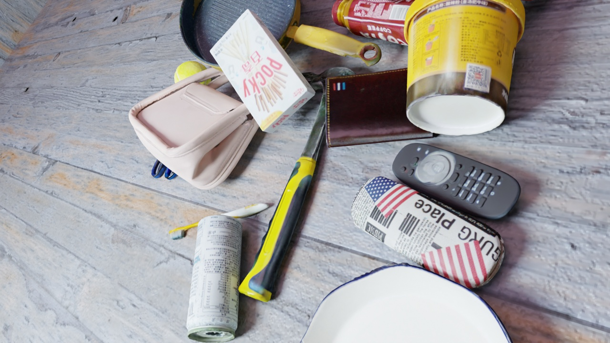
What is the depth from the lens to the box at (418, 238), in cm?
42.7
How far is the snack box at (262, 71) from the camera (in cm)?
60.5
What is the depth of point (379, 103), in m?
0.505
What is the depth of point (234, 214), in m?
0.612
